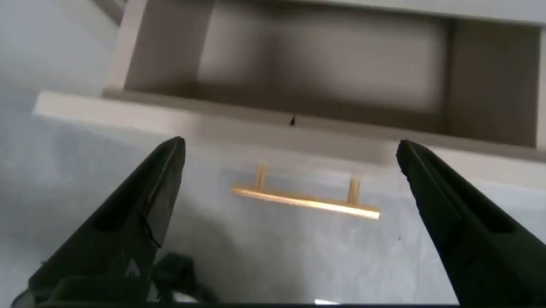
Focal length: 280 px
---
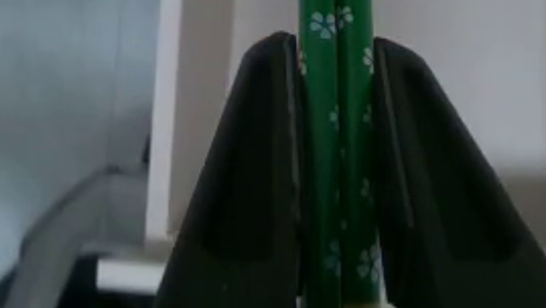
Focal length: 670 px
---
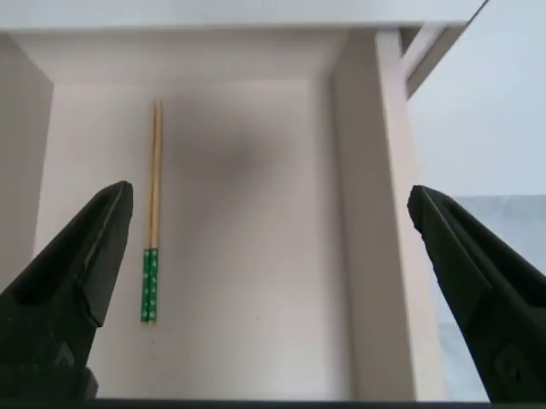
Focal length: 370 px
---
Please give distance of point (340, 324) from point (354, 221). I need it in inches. 4.2 inches
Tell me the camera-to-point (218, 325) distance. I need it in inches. 14.7 inches
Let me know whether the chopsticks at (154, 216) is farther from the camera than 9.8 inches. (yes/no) Yes
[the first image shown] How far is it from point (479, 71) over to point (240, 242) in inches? 23.7 inches
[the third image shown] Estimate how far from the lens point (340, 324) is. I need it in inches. 14.8 inches
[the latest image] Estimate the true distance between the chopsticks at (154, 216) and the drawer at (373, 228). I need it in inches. 8.7 inches
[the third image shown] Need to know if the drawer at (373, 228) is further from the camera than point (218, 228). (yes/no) No
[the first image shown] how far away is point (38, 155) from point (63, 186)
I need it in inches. 4.6 inches
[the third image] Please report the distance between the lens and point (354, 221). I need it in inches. 13.8 inches
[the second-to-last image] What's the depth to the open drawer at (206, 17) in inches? 21.9 inches
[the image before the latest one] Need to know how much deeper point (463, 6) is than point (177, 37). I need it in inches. 3.6 inches
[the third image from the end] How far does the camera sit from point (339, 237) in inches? 27.3 inches
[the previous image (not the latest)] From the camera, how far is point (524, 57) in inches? 23.2 inches
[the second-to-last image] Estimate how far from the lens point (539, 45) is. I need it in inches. 23.1 inches
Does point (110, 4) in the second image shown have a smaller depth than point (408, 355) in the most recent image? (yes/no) No
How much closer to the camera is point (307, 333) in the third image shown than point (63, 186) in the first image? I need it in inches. 14.5 inches
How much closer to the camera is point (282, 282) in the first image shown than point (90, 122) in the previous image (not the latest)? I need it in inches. 14.6 inches
